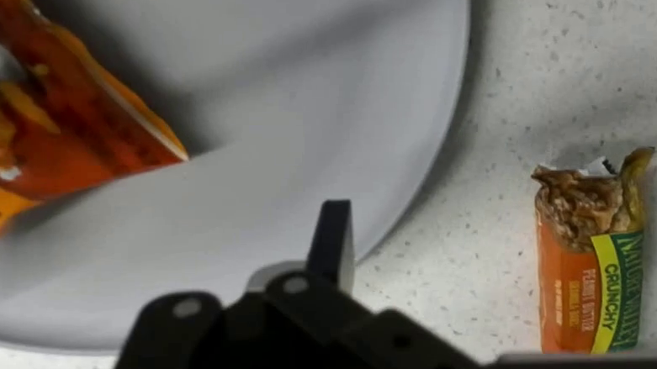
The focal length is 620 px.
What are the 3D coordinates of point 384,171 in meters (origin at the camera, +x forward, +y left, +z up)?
(0.238, -0.022, 0.005)

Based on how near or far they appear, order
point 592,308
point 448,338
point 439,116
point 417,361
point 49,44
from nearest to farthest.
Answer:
point 417,361
point 49,44
point 439,116
point 592,308
point 448,338

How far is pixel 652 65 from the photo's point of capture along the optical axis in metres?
0.224

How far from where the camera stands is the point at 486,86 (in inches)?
8.99

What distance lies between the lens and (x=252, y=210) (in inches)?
9.88

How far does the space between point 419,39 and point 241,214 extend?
9.9cm

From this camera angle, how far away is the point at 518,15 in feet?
0.706

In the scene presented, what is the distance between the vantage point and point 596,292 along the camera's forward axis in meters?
0.245

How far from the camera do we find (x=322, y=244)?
134 mm

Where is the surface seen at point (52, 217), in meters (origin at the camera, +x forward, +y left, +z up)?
(0.251, 0.104, -0.012)

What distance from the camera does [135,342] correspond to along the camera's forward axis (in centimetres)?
10.5

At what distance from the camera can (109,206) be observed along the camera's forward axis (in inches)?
9.83

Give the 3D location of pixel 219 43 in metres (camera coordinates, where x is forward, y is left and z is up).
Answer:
(0.220, 0.037, 0.050)

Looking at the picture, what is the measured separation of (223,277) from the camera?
0.861 ft

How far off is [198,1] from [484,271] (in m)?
0.161

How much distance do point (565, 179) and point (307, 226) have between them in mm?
105

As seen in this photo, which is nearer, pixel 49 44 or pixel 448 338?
pixel 49 44

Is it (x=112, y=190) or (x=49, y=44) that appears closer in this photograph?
(x=49, y=44)

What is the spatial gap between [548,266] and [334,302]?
0.534 feet

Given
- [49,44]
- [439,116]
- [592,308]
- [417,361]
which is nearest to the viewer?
[417,361]

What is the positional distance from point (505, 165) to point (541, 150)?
1.5 centimetres

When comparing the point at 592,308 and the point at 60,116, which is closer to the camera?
the point at 60,116

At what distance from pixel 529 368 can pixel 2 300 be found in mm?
242
